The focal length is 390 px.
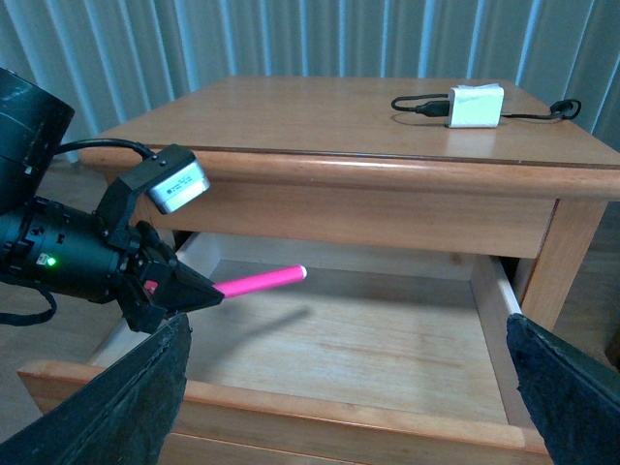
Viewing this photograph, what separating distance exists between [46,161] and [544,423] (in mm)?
260

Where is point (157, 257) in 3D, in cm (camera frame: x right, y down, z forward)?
(-10.6, 1.4, 26.6)

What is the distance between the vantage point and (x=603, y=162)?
0.30 metres

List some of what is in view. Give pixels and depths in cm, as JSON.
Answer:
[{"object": "chest leg", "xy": [572, 252], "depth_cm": 33.4}, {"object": "white box", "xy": [475, 106], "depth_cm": 36.7}, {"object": "open drawer", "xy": [349, 339], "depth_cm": 41.0}, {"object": "pink marker", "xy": [260, 281], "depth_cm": 35.1}]

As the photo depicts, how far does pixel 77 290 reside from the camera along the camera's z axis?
246 mm

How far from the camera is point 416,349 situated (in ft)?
1.30

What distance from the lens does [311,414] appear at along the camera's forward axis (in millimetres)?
224

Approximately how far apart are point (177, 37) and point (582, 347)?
1454 mm

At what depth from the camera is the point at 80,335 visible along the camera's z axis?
0.83m

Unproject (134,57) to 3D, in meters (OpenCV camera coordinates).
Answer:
(-0.629, -0.639, 1.362)

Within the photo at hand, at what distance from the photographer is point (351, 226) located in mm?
355

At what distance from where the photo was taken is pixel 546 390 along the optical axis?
0.08 m

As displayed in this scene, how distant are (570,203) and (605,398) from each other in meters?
0.29

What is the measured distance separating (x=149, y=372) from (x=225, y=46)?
56.78 inches

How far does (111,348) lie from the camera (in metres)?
0.31

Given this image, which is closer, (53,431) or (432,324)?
(53,431)

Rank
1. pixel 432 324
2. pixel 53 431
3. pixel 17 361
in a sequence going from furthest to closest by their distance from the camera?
pixel 17 361 → pixel 432 324 → pixel 53 431
